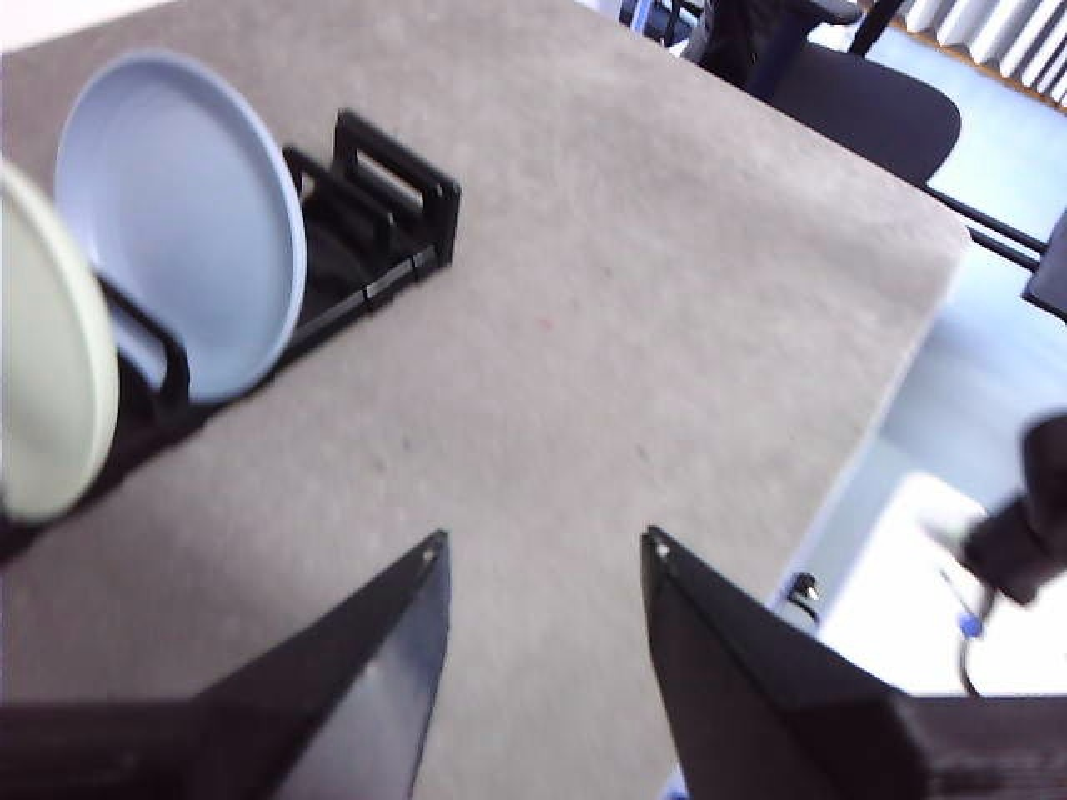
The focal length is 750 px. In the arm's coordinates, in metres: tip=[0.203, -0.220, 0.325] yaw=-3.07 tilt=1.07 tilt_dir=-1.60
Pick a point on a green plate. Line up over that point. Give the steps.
Green plate: at (49, 375)
Spot straight below the gripper: below the picture
Offset right in the picture ≈ -0.221 m
Offset up in the picture ≈ 0.198 m
Picture right, in the arm's axes = (cos(yaw), sin(yaw)) = (cos(-3.07), sin(-3.07)) = (-0.997, -0.072)
Picture up, in the arm's axes = (-sin(yaw), cos(yaw)) = (0.072, -0.997)
Move = offset right · picture right + offset up · picture up = -0.221 · (-0.997, -0.072) + 0.198 · (0.072, -0.997) = (0.235, -0.181) m
Goal = tip + move = (0.203, -0.220) + (0.235, -0.181) = (0.438, -0.401) m
Distance to move = √(0.235² + (-0.181)²) = 0.297 m
Lined up already (within 0.02 m)? 0.297 ≥ 0.02, so no
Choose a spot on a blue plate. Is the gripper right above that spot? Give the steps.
Blue plate: at (185, 219)
Spot straight below the gripper: below the picture
Offset right in the picture ≈ -0.184 m
Offset up in the picture ≈ 0.314 m
Picture right, in the arm's axes = (cos(yaw), sin(yaw)) = (cos(-3.07), sin(-3.07)) = (-0.997, -0.072)
Picture up, in the arm's axes = (-sin(yaw), cos(yaw)) = (0.072, -0.997)
Move = offset right · picture right + offset up · picture up = -0.184 · (-0.997, -0.072) + 0.314 · (0.072, -0.997) = (0.206, -0.300) m
Goal = tip + move = (0.203, -0.220) + (0.206, -0.300) = (0.409, -0.520) m
Distance to move = √(0.206² + (-0.300)²) = 0.364 m
Lined up (within 0.02 m)? 0.364 ≥ 0.02, so no
